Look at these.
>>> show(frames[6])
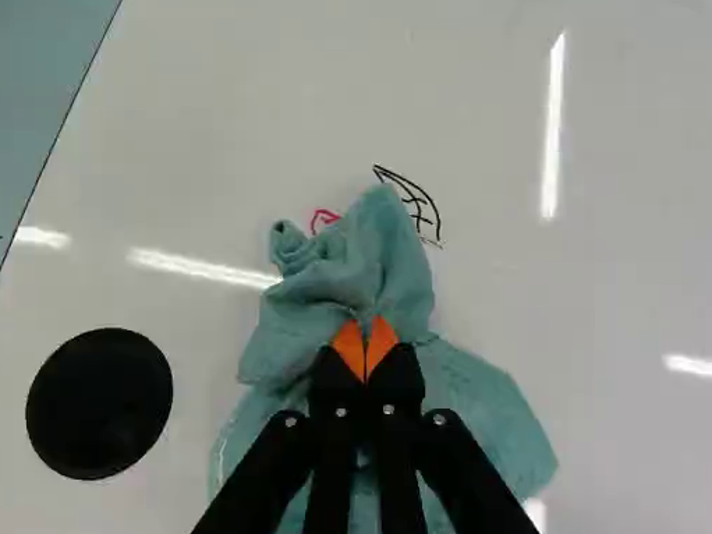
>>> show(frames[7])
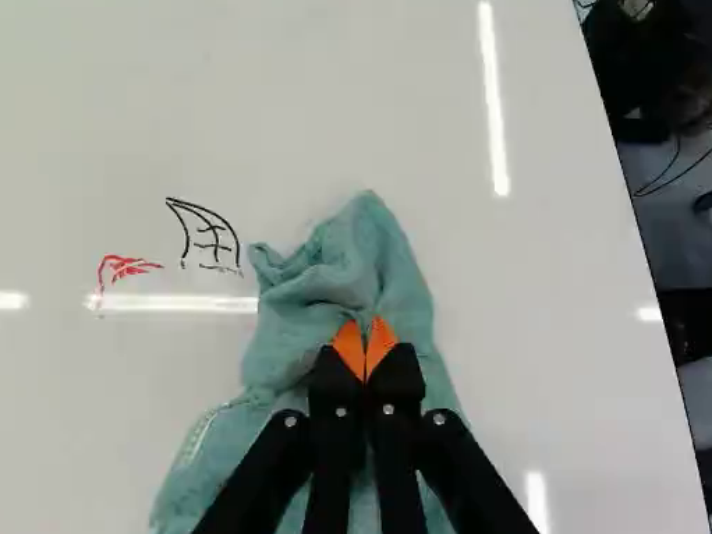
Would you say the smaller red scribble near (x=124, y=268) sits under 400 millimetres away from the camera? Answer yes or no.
Yes.
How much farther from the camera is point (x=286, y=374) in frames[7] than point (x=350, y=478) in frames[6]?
89 millimetres.
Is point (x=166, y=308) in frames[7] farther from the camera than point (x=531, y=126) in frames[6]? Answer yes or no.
No.
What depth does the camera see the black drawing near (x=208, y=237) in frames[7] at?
240 millimetres.
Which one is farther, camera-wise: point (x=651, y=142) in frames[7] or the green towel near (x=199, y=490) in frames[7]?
Point (x=651, y=142) in frames[7].
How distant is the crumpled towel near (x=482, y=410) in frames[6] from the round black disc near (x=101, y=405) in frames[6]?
235 millimetres.
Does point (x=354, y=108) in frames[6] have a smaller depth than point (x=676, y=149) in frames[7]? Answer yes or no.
Yes.
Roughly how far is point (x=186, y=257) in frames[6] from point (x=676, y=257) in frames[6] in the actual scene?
363 millimetres.
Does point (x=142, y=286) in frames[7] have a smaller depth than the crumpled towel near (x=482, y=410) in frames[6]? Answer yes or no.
No.
